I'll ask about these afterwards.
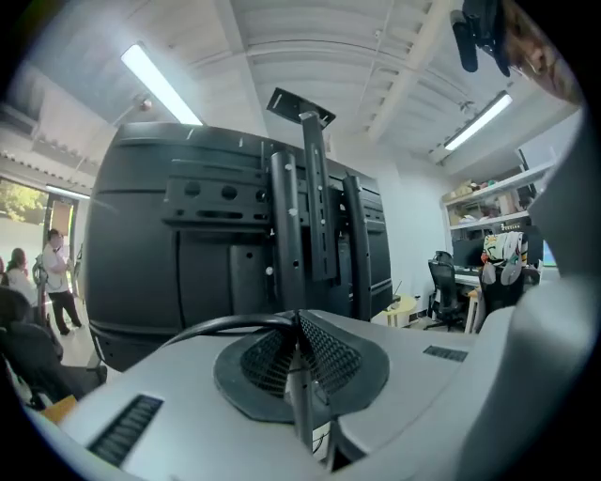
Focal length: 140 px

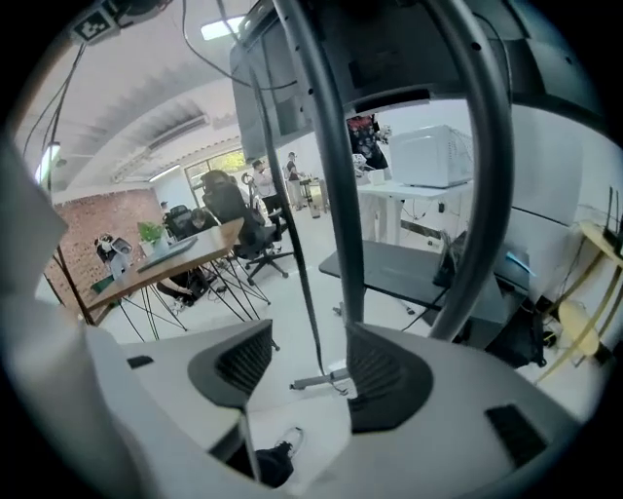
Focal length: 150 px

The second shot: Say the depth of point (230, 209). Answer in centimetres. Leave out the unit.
106
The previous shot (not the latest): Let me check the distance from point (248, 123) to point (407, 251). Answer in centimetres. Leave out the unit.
271
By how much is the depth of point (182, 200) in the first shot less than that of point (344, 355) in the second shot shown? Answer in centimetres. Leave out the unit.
51
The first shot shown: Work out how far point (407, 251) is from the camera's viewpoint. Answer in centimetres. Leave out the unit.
167
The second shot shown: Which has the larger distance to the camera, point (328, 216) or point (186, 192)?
point (186, 192)
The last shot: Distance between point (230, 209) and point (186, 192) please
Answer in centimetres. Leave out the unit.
476
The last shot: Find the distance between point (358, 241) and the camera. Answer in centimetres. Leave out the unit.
25
